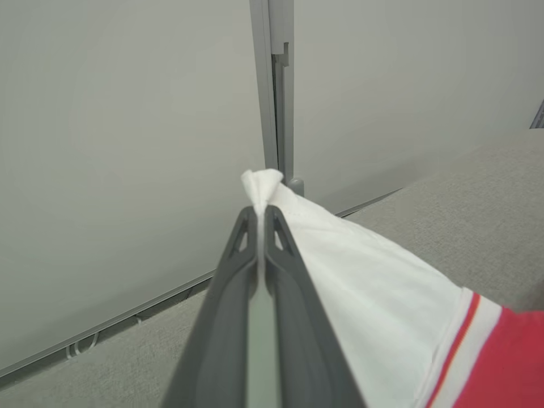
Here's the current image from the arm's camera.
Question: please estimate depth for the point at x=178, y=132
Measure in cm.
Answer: 39.9 cm

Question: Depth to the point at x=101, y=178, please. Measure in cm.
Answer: 39.0 cm

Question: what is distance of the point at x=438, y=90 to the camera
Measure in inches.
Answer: 22.7 in

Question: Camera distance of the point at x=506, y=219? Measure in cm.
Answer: 31.0 cm

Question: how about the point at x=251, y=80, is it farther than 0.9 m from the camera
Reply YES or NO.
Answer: NO

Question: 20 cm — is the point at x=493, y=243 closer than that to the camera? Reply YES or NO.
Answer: NO

